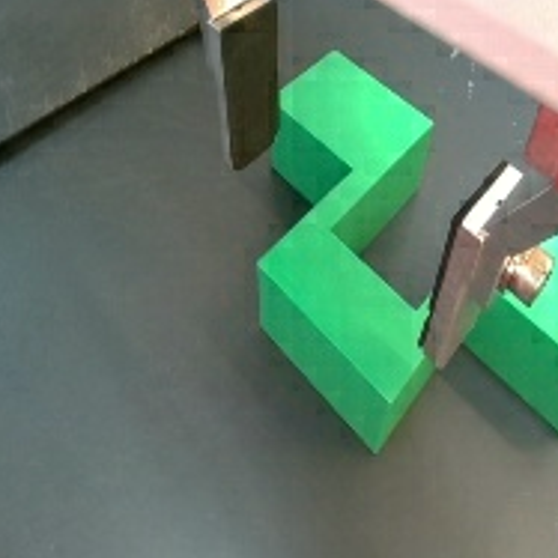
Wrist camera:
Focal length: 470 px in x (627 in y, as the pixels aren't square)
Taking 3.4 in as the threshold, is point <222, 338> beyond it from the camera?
yes
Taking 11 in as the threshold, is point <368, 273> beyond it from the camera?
no
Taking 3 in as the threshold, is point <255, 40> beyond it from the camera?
yes
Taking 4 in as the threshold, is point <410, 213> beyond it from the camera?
yes
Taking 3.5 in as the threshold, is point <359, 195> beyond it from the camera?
yes
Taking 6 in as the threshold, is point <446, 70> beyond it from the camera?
yes
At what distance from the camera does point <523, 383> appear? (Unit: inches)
about 6.8 in
